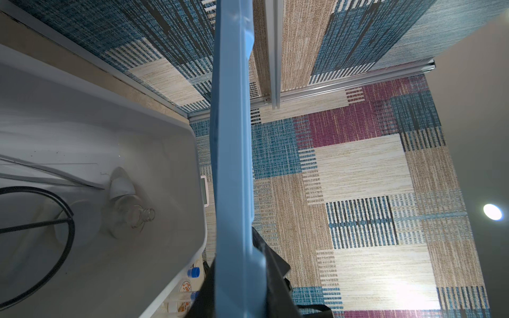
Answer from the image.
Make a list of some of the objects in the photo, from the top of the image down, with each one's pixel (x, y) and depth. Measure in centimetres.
white plastic bin: [156, 145], 37.3 cm
clear plastic bottle: [128, 216], 32.4 cm

